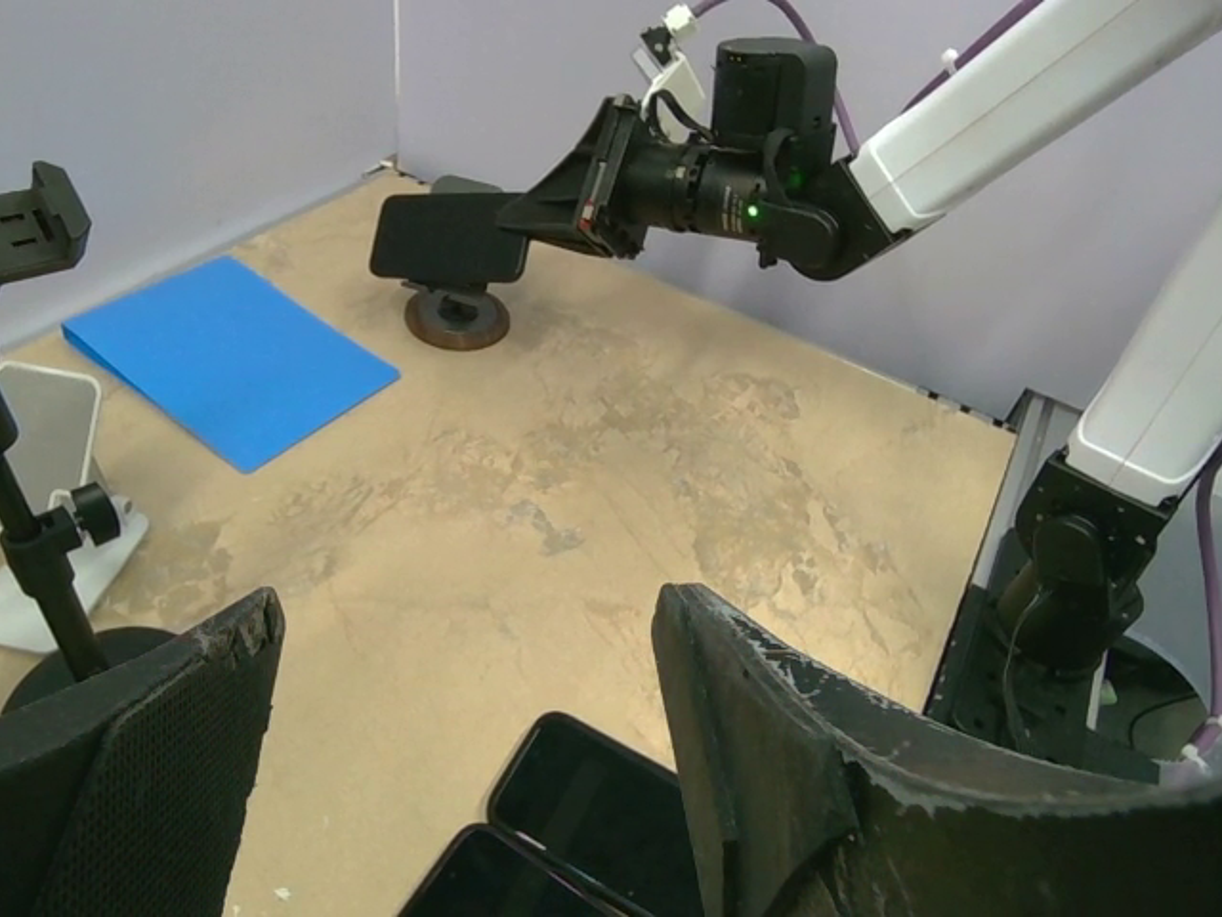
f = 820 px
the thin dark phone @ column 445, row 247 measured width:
7.2 centimetres
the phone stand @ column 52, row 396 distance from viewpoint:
45.2 centimetres
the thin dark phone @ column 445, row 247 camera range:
65.3 centimetres
